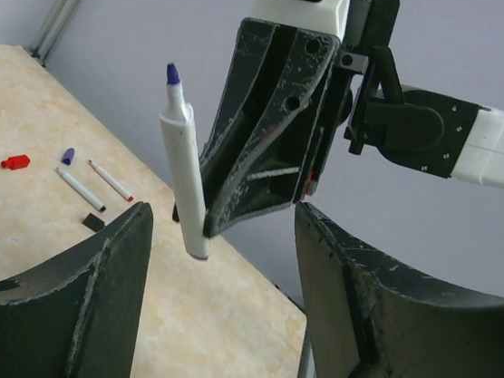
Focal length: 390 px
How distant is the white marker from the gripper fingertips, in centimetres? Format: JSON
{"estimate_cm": 41.3}
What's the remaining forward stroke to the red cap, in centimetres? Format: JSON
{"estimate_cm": 21.9}
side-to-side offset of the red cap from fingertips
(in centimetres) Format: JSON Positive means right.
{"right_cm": -24.9}
